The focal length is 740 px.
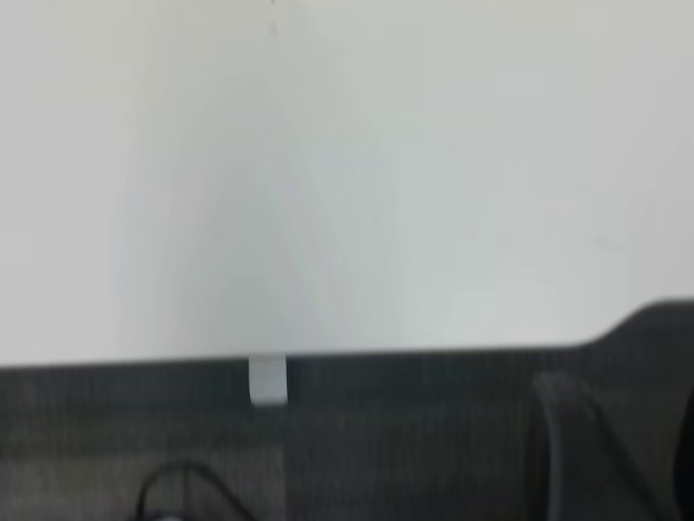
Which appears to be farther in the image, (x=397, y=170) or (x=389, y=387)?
(x=389, y=387)

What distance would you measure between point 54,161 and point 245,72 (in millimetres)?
138

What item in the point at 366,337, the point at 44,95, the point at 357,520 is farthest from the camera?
the point at 357,520

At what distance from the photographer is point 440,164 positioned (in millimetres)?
489

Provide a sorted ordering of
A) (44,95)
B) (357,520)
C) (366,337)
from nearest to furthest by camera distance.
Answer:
(366,337) → (44,95) → (357,520)

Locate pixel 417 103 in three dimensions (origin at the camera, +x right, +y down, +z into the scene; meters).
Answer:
(0.047, -0.105, 0.496)

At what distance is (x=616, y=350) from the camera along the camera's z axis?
128.2cm

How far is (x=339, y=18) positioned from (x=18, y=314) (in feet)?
0.931

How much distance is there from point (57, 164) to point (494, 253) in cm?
29.0

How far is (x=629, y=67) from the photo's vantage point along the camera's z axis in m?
0.498

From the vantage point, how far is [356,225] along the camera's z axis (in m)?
0.482

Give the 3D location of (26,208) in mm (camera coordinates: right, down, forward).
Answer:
(-207, -34, 488)

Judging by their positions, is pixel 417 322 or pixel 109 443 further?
pixel 109 443

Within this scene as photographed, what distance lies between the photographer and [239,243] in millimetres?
481

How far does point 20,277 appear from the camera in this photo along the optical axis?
0.480m

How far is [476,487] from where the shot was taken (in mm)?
1251

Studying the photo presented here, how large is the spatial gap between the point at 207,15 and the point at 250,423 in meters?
0.888

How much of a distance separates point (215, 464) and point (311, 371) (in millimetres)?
221

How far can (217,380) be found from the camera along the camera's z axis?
128.7 centimetres

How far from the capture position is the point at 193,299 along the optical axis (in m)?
0.475

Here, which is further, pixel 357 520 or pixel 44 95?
pixel 357 520

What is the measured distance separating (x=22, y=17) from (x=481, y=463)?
1.004 meters

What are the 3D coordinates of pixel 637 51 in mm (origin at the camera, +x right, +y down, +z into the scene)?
(193, -139, 500)
